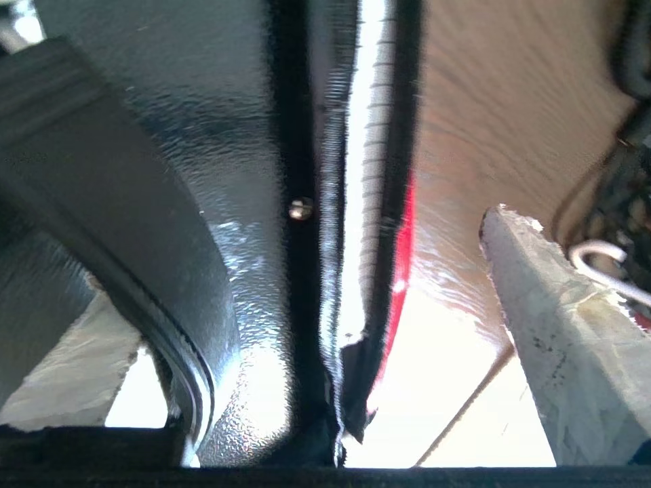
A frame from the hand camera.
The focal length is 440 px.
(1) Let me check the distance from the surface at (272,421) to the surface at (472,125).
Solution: In the real scene, the surface at (272,421) and the surface at (472,125) are separated by 33.2 cm, point to point.
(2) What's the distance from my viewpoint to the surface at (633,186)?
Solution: The surface at (633,186) is at a depth of 56.1 cm.
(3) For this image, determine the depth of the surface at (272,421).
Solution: The depth of the surface at (272,421) is 42.9 cm.
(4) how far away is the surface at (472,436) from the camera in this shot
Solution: The surface at (472,436) has a depth from the camera of 71.8 cm.
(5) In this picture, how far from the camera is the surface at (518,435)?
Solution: Seen from the camera, the surface at (518,435) lies at a depth of 83.1 cm.
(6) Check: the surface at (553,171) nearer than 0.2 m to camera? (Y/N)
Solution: N
